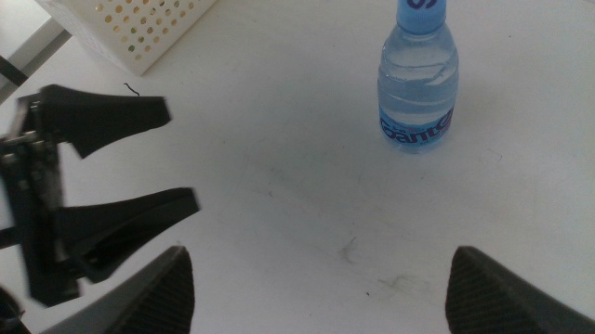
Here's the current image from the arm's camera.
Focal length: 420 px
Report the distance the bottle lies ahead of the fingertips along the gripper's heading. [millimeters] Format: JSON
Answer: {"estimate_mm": 205}
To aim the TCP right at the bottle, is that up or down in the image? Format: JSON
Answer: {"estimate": "up"}
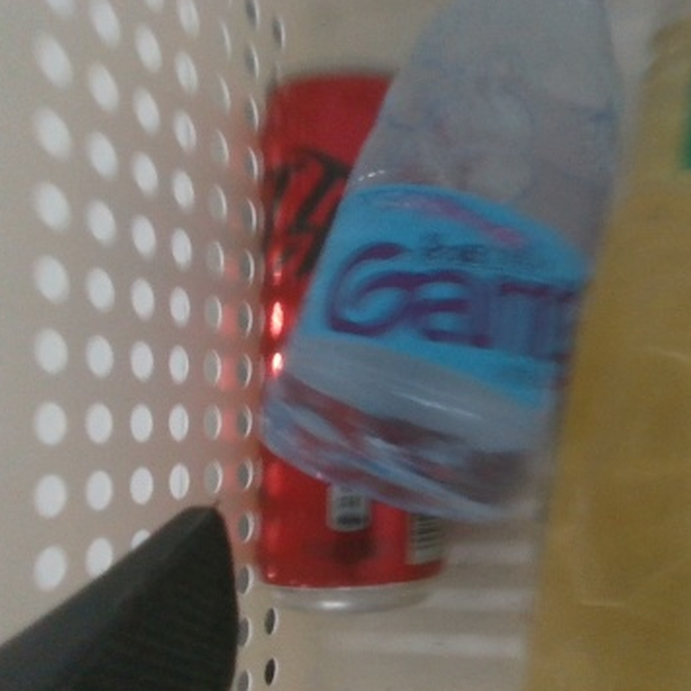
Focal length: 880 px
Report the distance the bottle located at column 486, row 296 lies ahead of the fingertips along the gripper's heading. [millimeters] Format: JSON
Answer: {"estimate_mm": 98}
